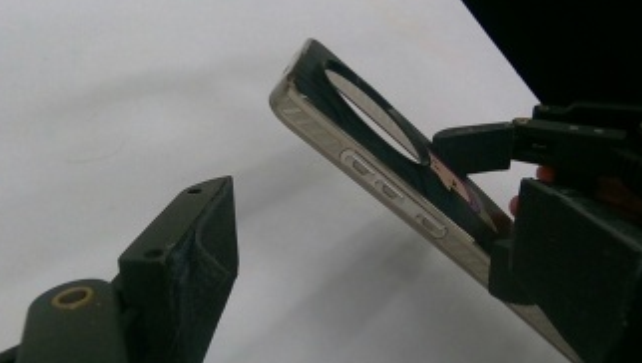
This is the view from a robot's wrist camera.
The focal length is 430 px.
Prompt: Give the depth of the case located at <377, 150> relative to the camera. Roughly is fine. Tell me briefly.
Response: Maybe 14 centimetres.

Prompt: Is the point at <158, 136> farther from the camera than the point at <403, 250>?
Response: No.

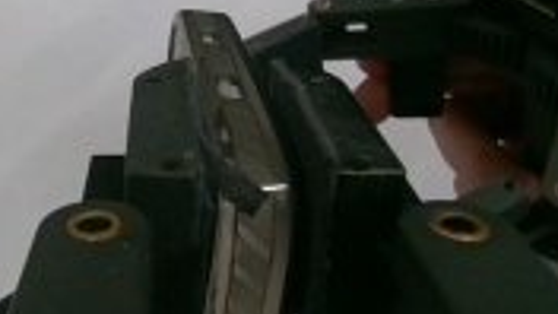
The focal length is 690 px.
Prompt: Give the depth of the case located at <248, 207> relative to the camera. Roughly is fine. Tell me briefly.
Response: Maybe 8 centimetres.

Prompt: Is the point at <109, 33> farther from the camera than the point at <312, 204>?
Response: Yes.

